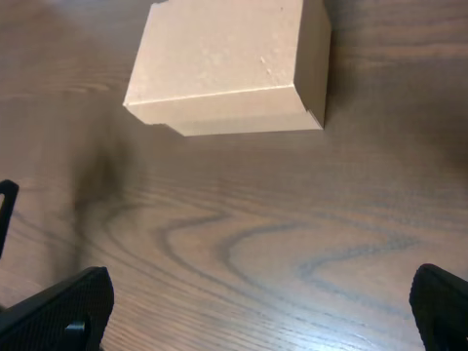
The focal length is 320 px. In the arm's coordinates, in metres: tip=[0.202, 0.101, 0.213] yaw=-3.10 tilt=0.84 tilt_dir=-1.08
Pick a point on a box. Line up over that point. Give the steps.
Box: pixel (228, 77)
Going straight down, the gripper lands at: (367, 280)
Offset right in the picture ~ -0.090 m
Offset up in the picture ~ 0.174 m
Picture right, in the arm's axes = (cos(yaw), sin(yaw)) = (cos(-3.10), sin(-3.10)) = (-0.999, -0.042)
Picture up, in the arm's axes = (-sin(yaw), cos(yaw)) = (0.042, -0.999)
Move = offset right * picture right + offset up * picture up = -0.090 * (-0.999, -0.042) + 0.174 * (0.042, -0.999) = (0.097, -0.170) m
New position = tip + move = (0.202, 0.101) + (0.097, -0.170) = (0.299, -0.069) m
Distance to move = sqrt(0.097**2 + (-0.170)**2) = 0.196 m
Lined up to begin with (within 0.02 m)? 0.196 >= 0.02, so no
